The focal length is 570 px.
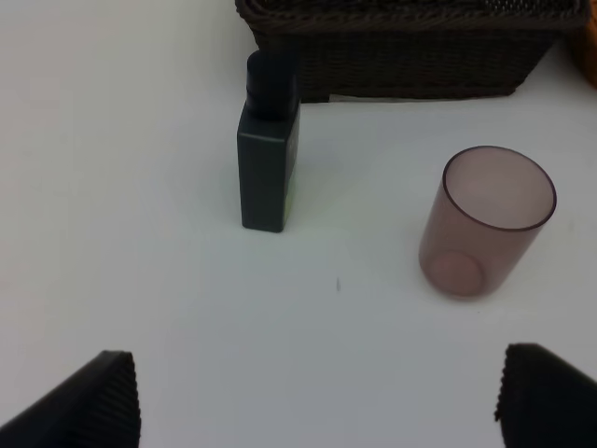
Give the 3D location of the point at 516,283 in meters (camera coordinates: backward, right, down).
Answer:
(-0.425, 0.163, 0.047)

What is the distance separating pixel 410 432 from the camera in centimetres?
35.3

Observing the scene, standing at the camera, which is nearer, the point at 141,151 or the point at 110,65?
the point at 141,151

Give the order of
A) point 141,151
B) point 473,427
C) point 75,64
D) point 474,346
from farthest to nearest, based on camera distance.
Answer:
point 75,64 → point 141,151 → point 474,346 → point 473,427

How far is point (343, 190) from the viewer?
0.480 metres

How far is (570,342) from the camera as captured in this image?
396 mm

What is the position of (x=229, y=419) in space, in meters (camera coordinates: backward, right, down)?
(-0.355, -0.042, 0.124)

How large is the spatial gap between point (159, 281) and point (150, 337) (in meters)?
0.045

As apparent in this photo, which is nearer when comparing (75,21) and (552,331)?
(552,331)

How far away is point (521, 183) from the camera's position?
0.377 m

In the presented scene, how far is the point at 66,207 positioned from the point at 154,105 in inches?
5.42

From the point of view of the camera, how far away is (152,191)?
1.554 feet

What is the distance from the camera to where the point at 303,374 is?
375 millimetres

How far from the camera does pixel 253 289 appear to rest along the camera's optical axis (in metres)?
0.415

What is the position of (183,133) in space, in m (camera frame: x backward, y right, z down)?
(-0.518, -0.103, -0.078)

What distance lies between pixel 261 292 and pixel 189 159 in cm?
15.2

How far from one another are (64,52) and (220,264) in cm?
31.6

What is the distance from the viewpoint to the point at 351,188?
0.482 metres

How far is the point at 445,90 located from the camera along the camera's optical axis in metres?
0.540

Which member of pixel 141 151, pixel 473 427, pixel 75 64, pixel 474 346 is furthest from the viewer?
pixel 75 64

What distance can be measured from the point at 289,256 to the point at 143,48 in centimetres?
30.4

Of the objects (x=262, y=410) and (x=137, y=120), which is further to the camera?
(x=137, y=120)

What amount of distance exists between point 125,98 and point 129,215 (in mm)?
146
